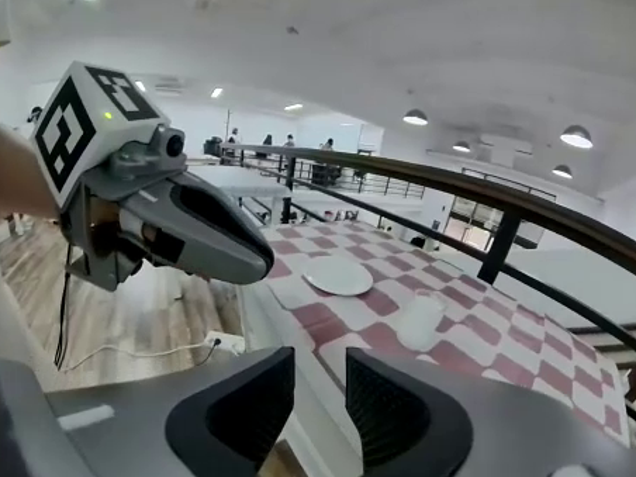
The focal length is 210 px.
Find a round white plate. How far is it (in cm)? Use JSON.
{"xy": [336, 275], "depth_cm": 44.6}
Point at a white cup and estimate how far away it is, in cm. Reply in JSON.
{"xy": [421, 317], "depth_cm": 27.6}
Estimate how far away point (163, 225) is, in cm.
10.4
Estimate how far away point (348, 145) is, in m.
5.654
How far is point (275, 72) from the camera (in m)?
2.961
